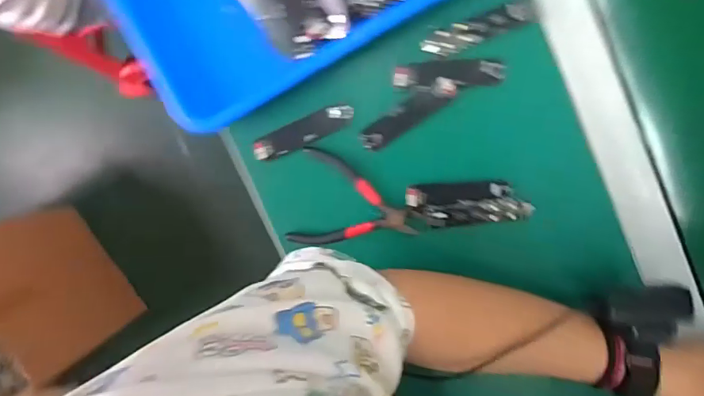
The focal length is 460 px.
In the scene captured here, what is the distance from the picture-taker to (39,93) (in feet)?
4.343

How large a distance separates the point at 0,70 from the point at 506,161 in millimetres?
1428

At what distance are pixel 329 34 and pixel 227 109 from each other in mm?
110

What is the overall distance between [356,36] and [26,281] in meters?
1.019

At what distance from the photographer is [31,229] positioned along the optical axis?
102.8 centimetres

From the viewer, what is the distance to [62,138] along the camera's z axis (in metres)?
1.391

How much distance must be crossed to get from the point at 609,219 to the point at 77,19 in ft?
2.343

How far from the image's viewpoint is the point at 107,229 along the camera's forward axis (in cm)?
148.8

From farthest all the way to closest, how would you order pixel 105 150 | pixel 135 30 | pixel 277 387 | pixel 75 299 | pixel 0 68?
pixel 105 150 → pixel 0 68 → pixel 75 299 → pixel 135 30 → pixel 277 387

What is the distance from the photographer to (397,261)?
1.730ft

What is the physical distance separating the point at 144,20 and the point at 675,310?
50.5 cm

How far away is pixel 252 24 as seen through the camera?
40.8cm

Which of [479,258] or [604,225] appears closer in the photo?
[604,225]

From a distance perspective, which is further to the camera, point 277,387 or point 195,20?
point 195,20

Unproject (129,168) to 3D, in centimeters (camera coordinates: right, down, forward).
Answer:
(-71.6, -9.5, 147.3)

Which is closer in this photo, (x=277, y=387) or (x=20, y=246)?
(x=277, y=387)

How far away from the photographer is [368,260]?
0.527 metres

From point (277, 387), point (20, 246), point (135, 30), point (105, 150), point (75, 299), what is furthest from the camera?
point (105, 150)

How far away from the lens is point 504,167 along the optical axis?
1.440 ft

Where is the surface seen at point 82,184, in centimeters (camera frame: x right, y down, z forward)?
(-84.7, -4.1, 143.9)

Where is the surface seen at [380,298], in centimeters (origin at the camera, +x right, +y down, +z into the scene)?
(2.1, 7.3, 32.5)

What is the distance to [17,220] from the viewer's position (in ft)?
3.281

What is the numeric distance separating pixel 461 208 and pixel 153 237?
53.71 inches
